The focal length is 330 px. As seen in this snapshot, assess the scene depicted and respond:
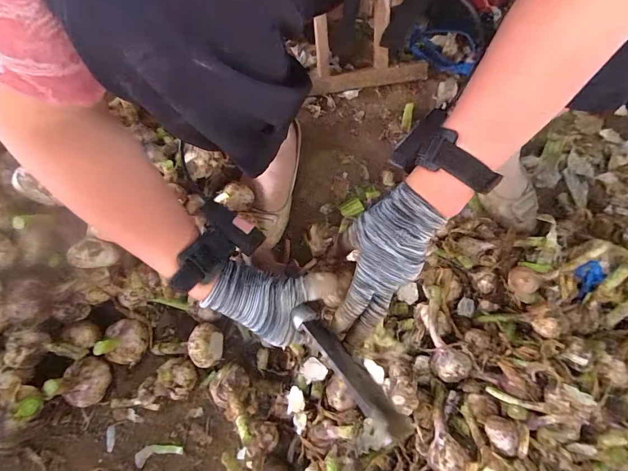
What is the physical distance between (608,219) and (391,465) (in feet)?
1.676

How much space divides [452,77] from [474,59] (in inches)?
2.69

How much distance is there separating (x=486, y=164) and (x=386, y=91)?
39.9 cm

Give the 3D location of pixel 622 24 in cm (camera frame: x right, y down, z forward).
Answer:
(20.4, -14.1, 22.4)

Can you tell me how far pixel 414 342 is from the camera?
49.4 centimetres

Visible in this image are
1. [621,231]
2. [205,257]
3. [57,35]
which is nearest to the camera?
[57,35]

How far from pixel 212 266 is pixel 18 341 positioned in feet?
1.057

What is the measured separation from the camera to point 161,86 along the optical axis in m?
0.200

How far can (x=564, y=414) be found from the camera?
387 mm

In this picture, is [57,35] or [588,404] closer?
[57,35]

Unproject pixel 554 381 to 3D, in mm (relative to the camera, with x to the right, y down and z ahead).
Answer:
(296, 180, 417)

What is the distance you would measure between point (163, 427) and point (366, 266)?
0.402m

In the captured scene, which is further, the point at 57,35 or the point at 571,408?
the point at 571,408

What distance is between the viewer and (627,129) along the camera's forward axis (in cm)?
63.4

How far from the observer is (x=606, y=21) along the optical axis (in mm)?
224

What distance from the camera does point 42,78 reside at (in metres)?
0.208

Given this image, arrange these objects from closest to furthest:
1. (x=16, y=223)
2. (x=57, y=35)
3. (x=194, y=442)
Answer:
(x=57, y=35)
(x=16, y=223)
(x=194, y=442)

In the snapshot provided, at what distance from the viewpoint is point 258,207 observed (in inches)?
19.82

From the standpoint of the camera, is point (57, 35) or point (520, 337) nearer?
point (57, 35)

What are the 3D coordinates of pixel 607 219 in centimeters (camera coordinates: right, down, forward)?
(47.4, -2.7, 54.8)

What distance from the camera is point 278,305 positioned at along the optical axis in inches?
12.05

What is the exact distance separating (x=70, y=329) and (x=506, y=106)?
586 mm

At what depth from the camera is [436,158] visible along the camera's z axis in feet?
0.945
